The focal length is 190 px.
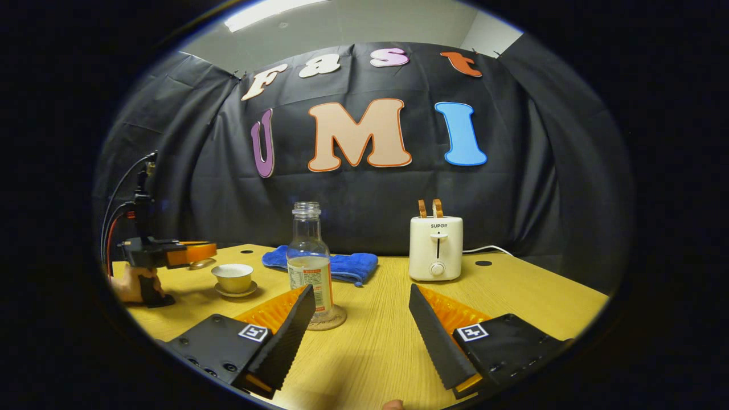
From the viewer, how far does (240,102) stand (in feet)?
2.438

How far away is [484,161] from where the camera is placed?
0.568 m

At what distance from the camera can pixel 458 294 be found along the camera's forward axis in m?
0.332

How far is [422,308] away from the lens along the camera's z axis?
0.347 ft

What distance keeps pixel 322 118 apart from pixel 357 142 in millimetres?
208

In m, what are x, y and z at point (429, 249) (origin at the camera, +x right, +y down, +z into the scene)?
(0.141, 0.100, 0.376)

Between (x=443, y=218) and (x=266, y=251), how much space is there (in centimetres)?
68.4

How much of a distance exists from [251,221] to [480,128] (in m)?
1.119

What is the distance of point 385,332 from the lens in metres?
0.227

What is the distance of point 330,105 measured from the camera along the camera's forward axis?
2.113 ft

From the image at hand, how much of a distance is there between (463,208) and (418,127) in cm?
38.2

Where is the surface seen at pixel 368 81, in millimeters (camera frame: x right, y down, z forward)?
(12, -657, 626)

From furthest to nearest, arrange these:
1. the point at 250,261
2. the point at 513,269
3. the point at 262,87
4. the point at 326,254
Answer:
the point at 262,87 > the point at 250,261 > the point at 513,269 > the point at 326,254

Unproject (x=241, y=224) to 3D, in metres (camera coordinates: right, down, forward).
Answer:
(-0.621, 0.083, 0.755)

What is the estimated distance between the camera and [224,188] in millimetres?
767

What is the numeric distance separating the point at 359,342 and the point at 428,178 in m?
0.590

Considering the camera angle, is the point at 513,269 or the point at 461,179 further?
the point at 461,179

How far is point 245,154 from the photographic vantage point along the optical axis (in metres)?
0.734

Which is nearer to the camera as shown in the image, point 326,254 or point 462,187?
point 326,254

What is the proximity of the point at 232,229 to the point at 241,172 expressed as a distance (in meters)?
0.341

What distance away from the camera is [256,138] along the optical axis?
72.0 cm

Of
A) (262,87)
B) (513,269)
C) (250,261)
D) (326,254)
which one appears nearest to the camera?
(326,254)

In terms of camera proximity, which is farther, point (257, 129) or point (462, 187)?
point (257, 129)
